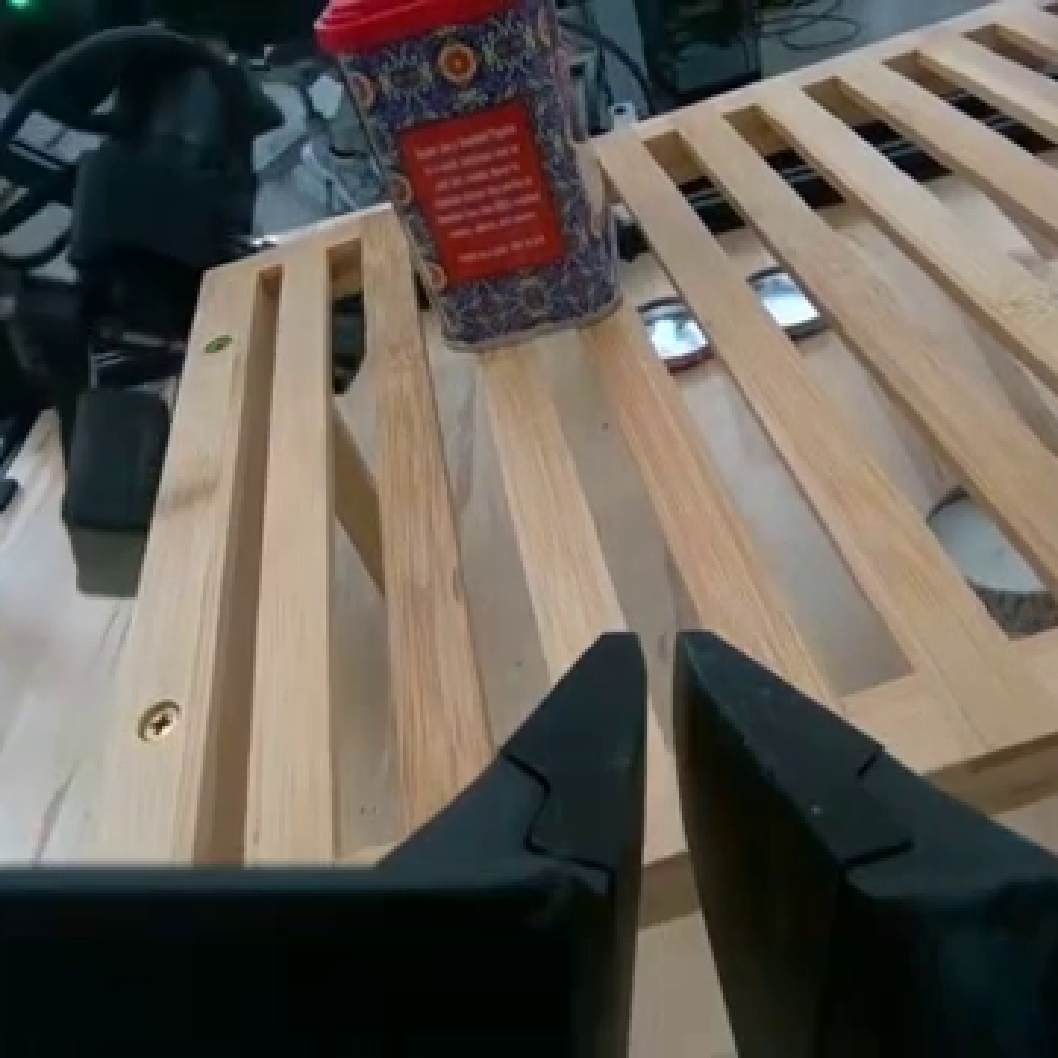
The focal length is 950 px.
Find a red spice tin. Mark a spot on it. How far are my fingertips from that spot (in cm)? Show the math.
Where the fingertips would meet: pixel (657, 682), depth ≈ 10.9 cm
Red spice tin: pixel (456, 69), depth ≈ 20.3 cm
Ahead = object depth − fingertip depth = 20.3 − 10.9 = 9.4 cm
Right of the fingertips ≈ -3.4 cm
Down from the fingertips ≈ -11.6 cm
Straight-line distance = √(ahead² + right² + down²) = √(9.4² + (-3.4)² + (-11.6)²) = 15.3 cm
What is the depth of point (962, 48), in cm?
30.2
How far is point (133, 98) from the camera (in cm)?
38.8
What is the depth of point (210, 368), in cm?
26.5
